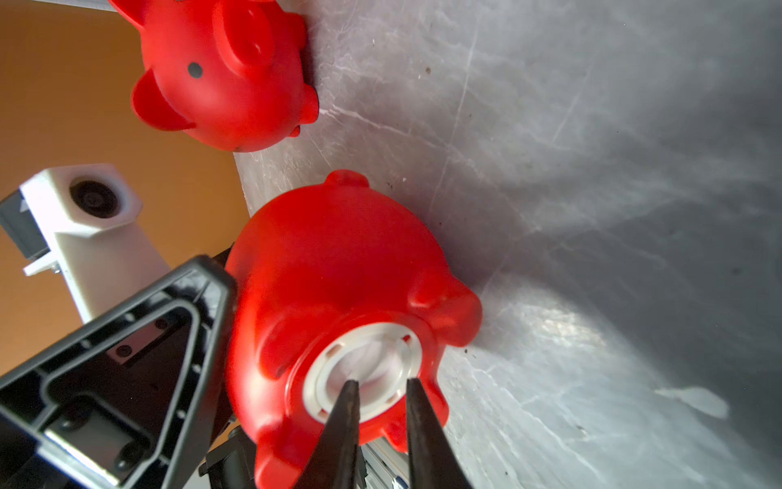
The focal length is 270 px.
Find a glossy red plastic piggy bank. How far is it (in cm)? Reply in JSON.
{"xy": [354, 302], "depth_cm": 8.8}
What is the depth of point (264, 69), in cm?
16.4
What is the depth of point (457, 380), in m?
0.154
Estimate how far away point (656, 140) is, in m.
0.069
